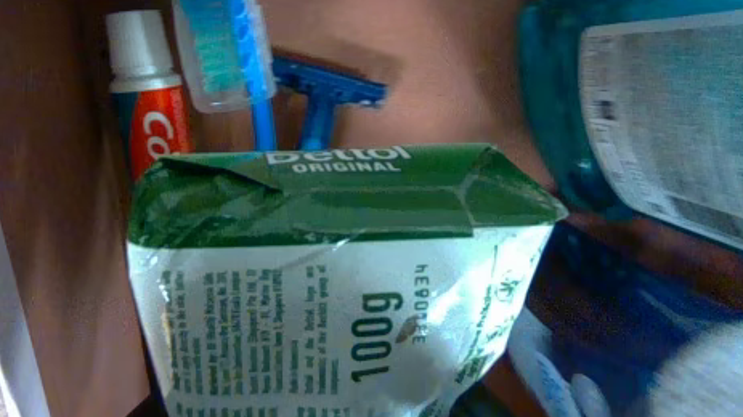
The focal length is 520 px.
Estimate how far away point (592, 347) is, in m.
0.14
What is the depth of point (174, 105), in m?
0.17
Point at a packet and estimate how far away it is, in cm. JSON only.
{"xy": [332, 263], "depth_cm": 6.0}
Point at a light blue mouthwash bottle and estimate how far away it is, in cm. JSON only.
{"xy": [679, 69], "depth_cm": 11.6}
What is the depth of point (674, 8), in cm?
11.6
